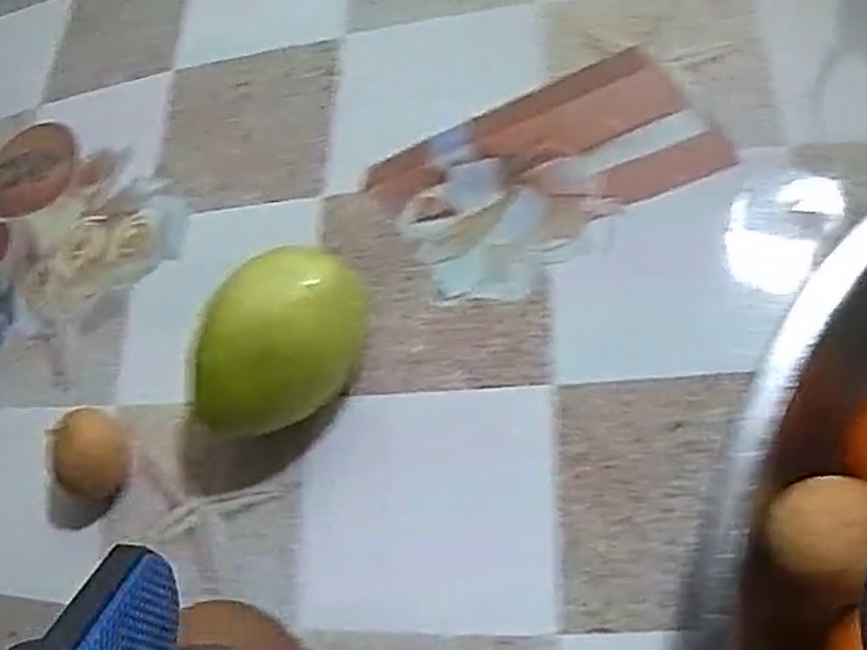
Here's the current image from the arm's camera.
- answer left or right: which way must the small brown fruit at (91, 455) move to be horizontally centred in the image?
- Right.
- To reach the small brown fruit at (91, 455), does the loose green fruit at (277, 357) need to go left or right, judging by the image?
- Left.
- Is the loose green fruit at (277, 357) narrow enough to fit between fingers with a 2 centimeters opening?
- Nope.
